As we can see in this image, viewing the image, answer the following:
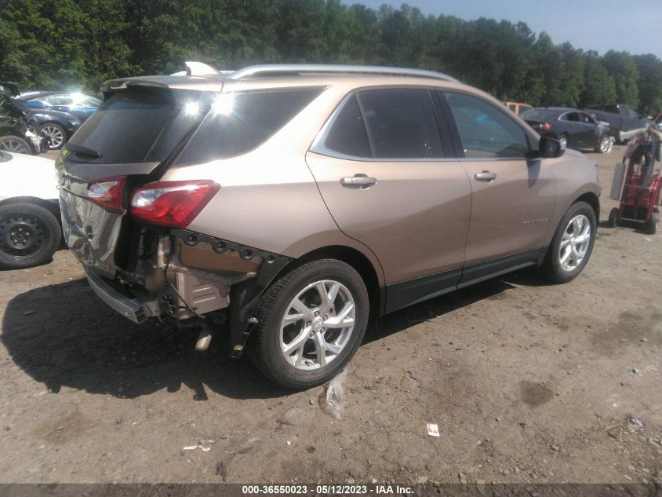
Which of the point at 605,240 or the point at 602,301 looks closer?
the point at 602,301

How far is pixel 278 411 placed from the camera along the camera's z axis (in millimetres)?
3063

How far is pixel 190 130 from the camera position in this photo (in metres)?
2.71

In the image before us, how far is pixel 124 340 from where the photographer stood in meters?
3.79

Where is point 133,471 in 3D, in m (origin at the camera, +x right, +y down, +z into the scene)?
(-0.96, 1.09, 2.56)

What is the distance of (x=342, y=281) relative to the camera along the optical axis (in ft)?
10.5

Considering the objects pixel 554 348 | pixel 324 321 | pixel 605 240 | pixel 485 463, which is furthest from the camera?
pixel 605 240

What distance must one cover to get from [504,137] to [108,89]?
2.98 m

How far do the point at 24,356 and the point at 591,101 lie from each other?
202 feet

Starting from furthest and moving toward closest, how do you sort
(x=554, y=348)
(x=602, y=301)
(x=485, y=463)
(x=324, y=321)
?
(x=602, y=301), (x=554, y=348), (x=324, y=321), (x=485, y=463)

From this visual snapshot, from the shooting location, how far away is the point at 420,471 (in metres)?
2.61

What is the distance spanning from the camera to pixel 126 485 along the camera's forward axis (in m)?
2.47

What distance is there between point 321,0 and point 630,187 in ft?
143

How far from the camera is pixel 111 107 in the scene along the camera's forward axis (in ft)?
10.7

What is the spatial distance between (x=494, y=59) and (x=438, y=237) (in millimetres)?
48099

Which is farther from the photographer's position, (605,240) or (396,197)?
(605,240)

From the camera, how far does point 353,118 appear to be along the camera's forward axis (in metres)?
3.25

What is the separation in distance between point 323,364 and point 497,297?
2.17 meters

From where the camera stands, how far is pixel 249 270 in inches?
110

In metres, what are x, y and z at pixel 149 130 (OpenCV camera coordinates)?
(-0.98, -0.64, 2.83)

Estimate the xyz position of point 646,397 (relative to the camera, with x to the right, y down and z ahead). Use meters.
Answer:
(1.95, 0.92, 3.23)

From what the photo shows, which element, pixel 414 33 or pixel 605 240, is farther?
pixel 414 33

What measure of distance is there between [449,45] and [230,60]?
20.4 meters
